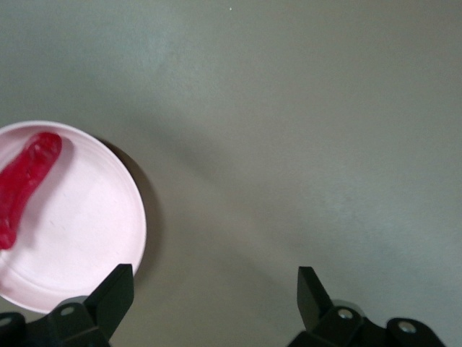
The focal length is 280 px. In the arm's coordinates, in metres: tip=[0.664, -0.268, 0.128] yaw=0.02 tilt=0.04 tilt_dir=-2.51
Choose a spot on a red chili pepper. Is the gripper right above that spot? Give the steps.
Red chili pepper: at (23, 175)
Spot straight below the gripper: (228, 221)
Gap right in the image ≈ -0.193 m
Gap up in the image ≈ 0.055 m
Image right, in the arm's axes = (cos(yaw), sin(yaw)) = (cos(0.02), sin(0.02)) = (1.000, 0.020)
Image up, in the arm's axes = (-sin(yaw), cos(yaw)) = (-0.020, 1.000)
Move = gap right × image right + gap up × image up = -0.193 × (1.000, 0.020) + 0.055 × (-0.020, 1.000) = (-0.194, 0.051) m
Target = tip + move = (0.664, -0.268) + (-0.194, 0.051) = (0.470, -0.217) m
Length of the move = √((-0.194)² + 0.051²) = 0.201 m
Lined up (within 0.02 m)? 0.201 ≥ 0.02, so no
